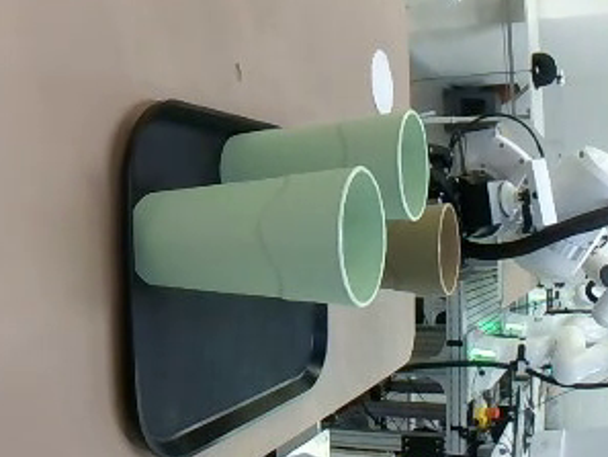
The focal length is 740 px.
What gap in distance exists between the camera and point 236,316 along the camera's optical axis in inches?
25.24

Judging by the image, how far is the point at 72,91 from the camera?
17.38 inches

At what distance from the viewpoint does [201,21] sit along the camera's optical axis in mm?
582

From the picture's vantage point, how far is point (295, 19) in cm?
75.8

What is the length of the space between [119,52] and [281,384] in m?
0.386

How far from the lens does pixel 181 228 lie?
475mm

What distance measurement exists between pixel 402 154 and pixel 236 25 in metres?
0.194

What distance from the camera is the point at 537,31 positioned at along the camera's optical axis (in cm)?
331.6

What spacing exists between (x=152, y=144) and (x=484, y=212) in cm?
45.9

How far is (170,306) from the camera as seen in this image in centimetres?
54.4

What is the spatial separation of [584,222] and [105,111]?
0.588m

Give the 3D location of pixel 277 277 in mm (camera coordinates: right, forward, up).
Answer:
(-16, 445, -29)

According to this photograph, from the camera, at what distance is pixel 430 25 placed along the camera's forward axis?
3.447 m

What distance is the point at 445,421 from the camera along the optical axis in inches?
83.87

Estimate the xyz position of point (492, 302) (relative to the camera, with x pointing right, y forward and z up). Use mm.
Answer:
(604, 2323, -235)

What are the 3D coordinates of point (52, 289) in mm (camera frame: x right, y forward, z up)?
(-151, 426, -36)

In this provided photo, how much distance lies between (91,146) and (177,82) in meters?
0.114

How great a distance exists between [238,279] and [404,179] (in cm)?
18.6
